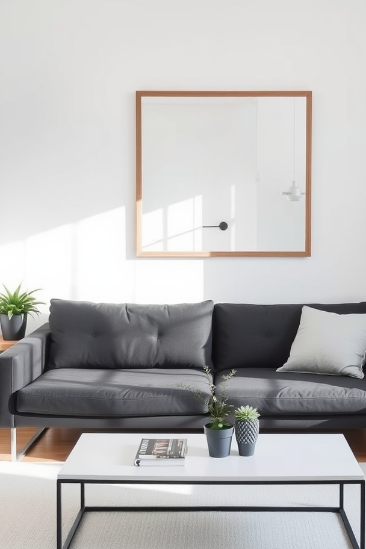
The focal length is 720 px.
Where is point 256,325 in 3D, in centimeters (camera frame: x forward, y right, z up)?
(430, 44, -31)

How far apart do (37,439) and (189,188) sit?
176cm

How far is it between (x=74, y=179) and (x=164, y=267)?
2.67 feet

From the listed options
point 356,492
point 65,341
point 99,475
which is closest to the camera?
point 99,475

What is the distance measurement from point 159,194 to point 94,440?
1.91 meters

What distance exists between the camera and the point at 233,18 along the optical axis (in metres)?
4.49

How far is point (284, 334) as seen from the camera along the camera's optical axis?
4281mm

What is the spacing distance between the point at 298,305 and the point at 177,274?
0.81 metres

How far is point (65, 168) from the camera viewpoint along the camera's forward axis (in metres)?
4.65

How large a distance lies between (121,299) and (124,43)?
5.41 ft

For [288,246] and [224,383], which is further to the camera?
[288,246]

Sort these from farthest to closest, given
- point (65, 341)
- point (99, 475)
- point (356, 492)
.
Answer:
1. point (65, 341)
2. point (356, 492)
3. point (99, 475)

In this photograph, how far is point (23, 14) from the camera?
4589 millimetres

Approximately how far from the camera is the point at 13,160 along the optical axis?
15.3 ft

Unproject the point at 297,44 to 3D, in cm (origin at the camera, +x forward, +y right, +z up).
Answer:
(448, 73, 147)

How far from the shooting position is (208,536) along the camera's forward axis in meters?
2.95

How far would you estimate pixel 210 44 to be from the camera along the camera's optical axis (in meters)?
4.51

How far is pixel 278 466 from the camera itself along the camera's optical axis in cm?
274

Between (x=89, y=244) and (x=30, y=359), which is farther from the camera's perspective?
(x=89, y=244)

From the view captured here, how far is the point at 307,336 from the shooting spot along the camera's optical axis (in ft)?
13.4

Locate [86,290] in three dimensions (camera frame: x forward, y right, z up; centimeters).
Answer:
(471, -63, -10)

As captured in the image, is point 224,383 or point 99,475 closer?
point 99,475

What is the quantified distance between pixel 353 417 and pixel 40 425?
1.58 meters
